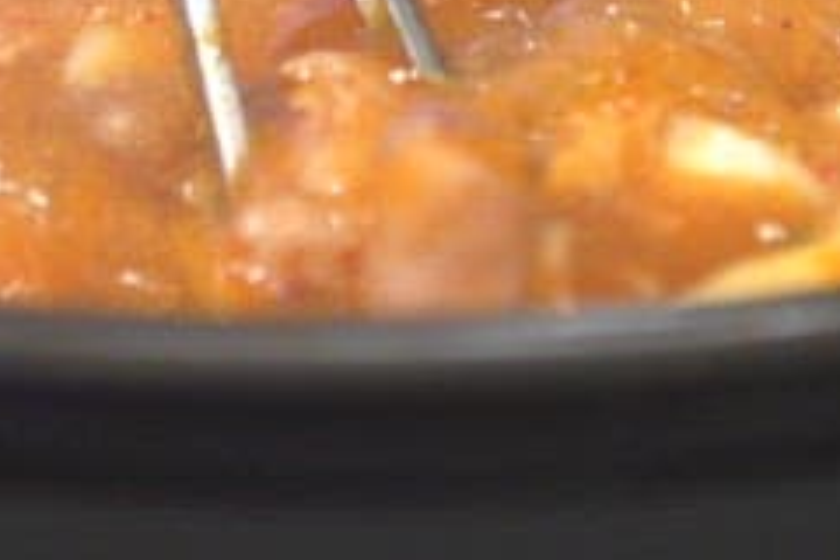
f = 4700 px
[request] how far between point x=491, y=372 and point x=614, y=201
[cm] Round it.
[reply] Roughly 7 cm in a straight line.
[request] how far between point x=607, y=110 and the meat chunk at x=379, y=201
[cm] Round it.
[reply] Roughly 4 cm in a straight line.
[request] Where along the depth axis is the meat chunk at x=379, y=201, counting from the camera (cm)? Round it.
[reply] Roughly 60 cm.
[request] How much farther from the viewer is point x=607, y=110 than point x=491, y=372 (cm)? Round it.
[reply] Estimated 9 cm.
[request] What's the distance to point x=414, y=222 from the camera position (cm)? Round it.
[reply] 59 cm, roughly.
[request] Quick one: depth of point x=614, y=201 (cm)? Round it.
[reply] 61 cm or so.
